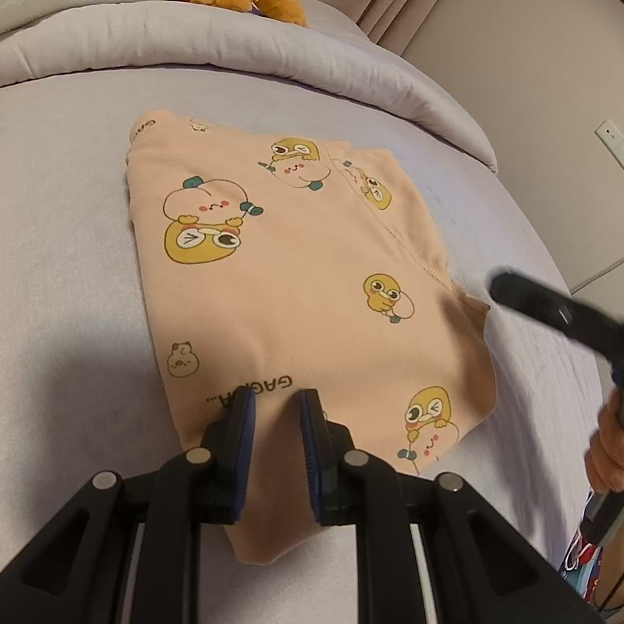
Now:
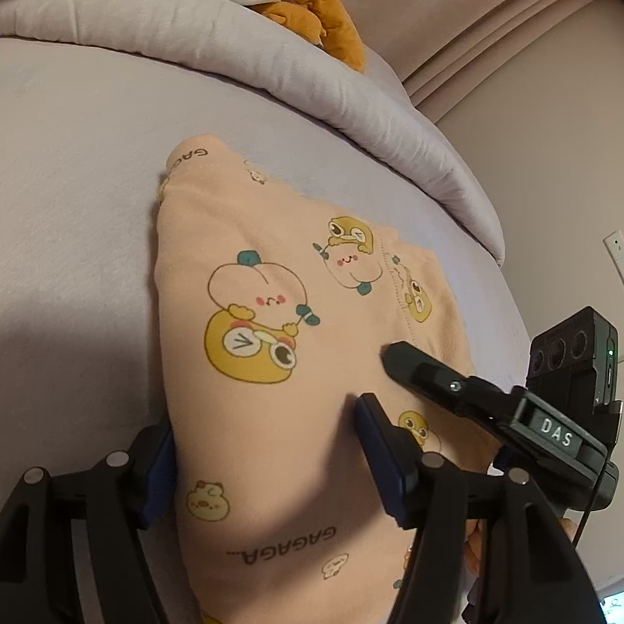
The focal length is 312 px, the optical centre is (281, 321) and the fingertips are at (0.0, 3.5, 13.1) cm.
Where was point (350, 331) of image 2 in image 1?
[300, 217]
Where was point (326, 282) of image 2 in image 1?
[272, 186]
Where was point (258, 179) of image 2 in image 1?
[199, 128]
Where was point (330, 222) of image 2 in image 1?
[273, 145]
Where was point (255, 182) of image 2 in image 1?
[197, 131]
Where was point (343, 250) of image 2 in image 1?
[288, 162]
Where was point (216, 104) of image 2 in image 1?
[165, 88]
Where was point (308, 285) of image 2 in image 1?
[248, 188]
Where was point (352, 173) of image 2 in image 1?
[305, 111]
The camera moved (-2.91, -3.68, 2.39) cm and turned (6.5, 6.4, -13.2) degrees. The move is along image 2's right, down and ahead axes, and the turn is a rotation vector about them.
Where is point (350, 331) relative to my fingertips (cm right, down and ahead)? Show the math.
Same point in image 1: (300, 217)
Lens distortion: small
Corrected for the turn = (300, 217) rotated by (-6.5, -6.4, 13.2) degrees = (284, 258)
Parallax in y = 258 - 331 = -73 px
Pixels from centre = 258 - 321 = -63 px
Depth = (focal length * move down - pixels from centre * move ahead) / parallax = (312 * (-3.68) - (-63) * 2.39) / (-73) = (-1148.16 - (-150.57)) / (-73) = -997.59 / (-73) = 13.7 cm
Right of the camera = (x - centre x) * depth / focal length = (350 - 281) * 13.7 / 312 = 3.0 cm
Down from the camera = (y - centre y) * depth / focal length = (331 - 321) * 13.7 / 312 = 0.4 cm
From the fingertips = (right, down, depth) - fingertips = (3.0, 0.4, 13.7) - (0.0, 3.5, 13.1) = (3.0, -3.1, 0.6) cm
Between the fingers? no
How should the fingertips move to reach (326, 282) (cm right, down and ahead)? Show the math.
Same point in image 1: (272, 186)
Lens distortion: small
Corrected for the turn = (272, 186) rotated by (-6.5, -6.4, 13.2) degrees = (264, 223)
Parallax in x = 264 - 326 = -62 px
Pixels from centre = 264 - 281 = -17 px
Depth = (focal length * move right - pixels from centre * move ahead) / parallax = (312 * (-2.91) - (-17) * 2.39) / (-62) = (-907.92 - (-40.63)) / (-62) = -867.29 / (-62) = 14.0 cm
Right of the camera = (x - centre x) * depth / focal length = (326 - 281) * 14.0 / 312 = 2.0 cm
Down from the camera = (y - centre y) * depth / focal length = (282 - 321) * 14.0 / 312 = -1.8 cm
From the fingertips = (right, down, depth) - fingertips = (2.0, -1.8, 14.0) - (0.0, 3.5, 13.1) = (2.0, -5.3, 0.9) cm
Between the fingers? no
